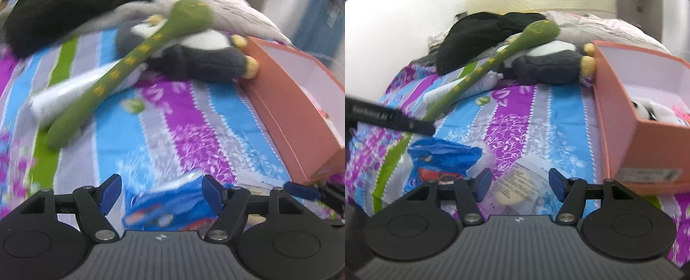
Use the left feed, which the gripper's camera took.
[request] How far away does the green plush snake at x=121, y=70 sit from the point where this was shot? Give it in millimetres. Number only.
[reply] 291
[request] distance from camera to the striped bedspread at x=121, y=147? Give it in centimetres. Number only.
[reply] 27.6
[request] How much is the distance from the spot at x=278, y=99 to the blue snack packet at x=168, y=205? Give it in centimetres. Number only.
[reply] 29.4
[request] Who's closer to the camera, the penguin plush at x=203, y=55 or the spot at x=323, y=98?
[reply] penguin plush at x=203, y=55
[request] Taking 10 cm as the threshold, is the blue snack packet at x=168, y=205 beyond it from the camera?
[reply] Yes
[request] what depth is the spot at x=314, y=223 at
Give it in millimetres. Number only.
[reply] 57
